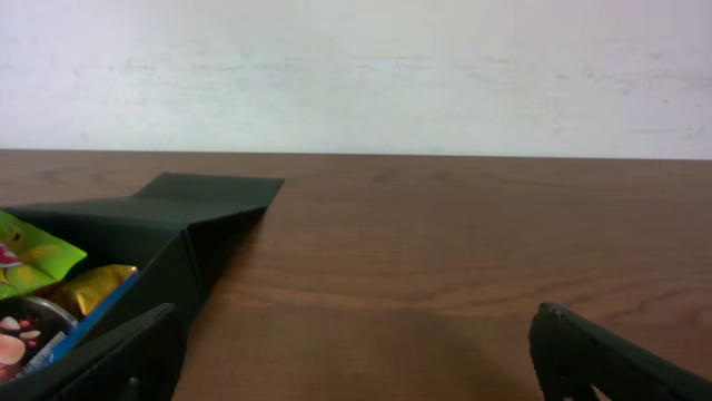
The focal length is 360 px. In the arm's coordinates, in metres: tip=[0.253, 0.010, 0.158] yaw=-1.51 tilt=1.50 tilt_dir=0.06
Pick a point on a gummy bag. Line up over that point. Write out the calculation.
Gummy bag: at (38, 257)
Spot straight below the gripper: below the picture
Error right in the picture ≈ -0.238 m
Error up in the picture ≈ 0.143 m
Picture right, in the arm's axes = (cos(yaw), sin(yaw)) = (cos(-1.51), sin(-1.51)) = (0.061, -0.998)
Picture up, in the arm's axes = (-sin(yaw), cos(yaw)) = (0.998, 0.061)
Move = error right * picture right + error up * picture up = -0.238 * (0.061, -0.998) + 0.143 * (0.998, 0.061) = (0.128, 0.246) m
Target = tip + move = (0.253, 0.010) + (0.128, 0.246) = (0.381, 0.256) m
Distance to move = sqrt(0.128^2 + 0.246^2) = 0.277 m
Lined up before moving (within 0.02 m)? 0.277 >= 0.02, so no
